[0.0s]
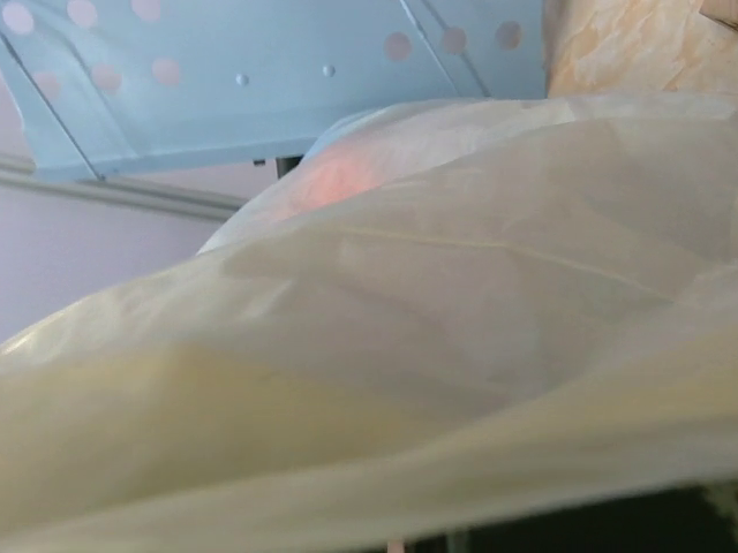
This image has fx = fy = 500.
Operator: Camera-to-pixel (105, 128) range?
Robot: It's 0.392 m away.
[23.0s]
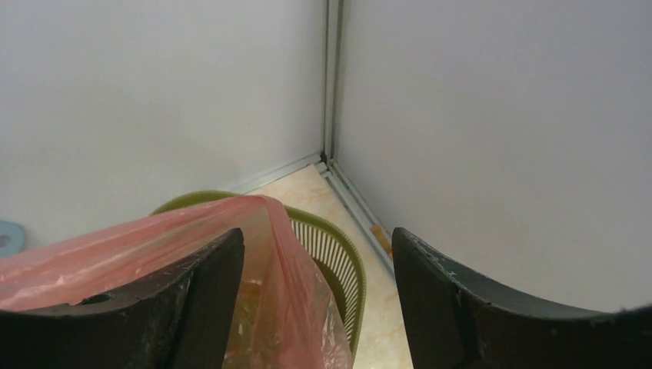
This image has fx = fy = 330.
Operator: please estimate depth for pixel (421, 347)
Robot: That's 0.105 m.
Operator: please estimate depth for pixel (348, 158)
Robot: It's roughly 0.739 m from the lens.
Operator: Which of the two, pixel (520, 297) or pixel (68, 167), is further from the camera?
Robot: Pixel (68, 167) is more distant.
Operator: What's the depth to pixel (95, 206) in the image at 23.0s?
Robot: Somewhere near 0.580 m.
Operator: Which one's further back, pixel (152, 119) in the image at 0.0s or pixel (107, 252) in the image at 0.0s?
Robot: I'd go with pixel (107, 252) in the image at 0.0s.
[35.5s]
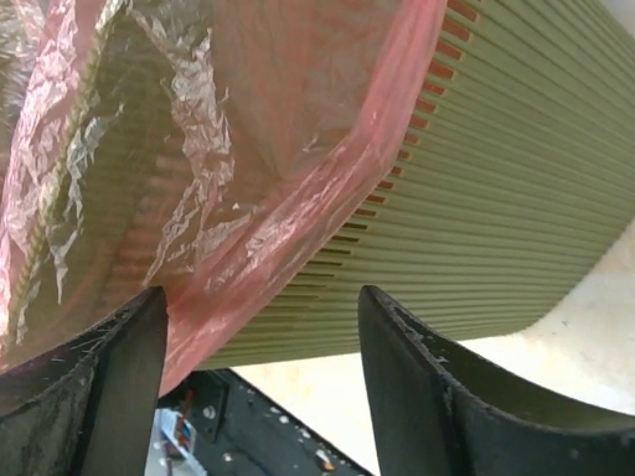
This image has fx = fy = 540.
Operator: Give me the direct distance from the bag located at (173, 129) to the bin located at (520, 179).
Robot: 0.145 m or so.
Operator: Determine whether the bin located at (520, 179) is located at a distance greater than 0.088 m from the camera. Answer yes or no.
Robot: yes
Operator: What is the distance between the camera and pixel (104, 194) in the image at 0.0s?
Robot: It's 0.718 m away.
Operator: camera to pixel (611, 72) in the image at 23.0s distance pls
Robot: Looks like 0.240 m.
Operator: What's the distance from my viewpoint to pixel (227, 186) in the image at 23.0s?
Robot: Pixel (227, 186) in the image at 23.0s sits about 0.722 m away.
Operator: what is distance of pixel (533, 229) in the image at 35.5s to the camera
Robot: 0.244 m or so.
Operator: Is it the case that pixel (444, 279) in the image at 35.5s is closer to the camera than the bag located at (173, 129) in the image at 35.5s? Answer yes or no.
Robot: no
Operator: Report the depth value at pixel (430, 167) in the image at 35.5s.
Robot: I'd estimate 0.173 m.
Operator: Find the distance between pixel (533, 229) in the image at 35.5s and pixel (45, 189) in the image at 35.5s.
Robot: That's roughly 0.202 m.
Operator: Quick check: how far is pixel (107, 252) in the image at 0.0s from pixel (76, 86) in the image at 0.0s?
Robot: About 0.361 m, straight-line.
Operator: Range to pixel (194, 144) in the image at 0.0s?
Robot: About 0.396 m from the camera.
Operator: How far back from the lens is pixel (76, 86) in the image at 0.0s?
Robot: Depth: 0.380 m.
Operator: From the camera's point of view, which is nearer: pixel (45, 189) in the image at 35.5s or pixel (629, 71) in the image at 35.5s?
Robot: That would be pixel (45, 189) in the image at 35.5s.
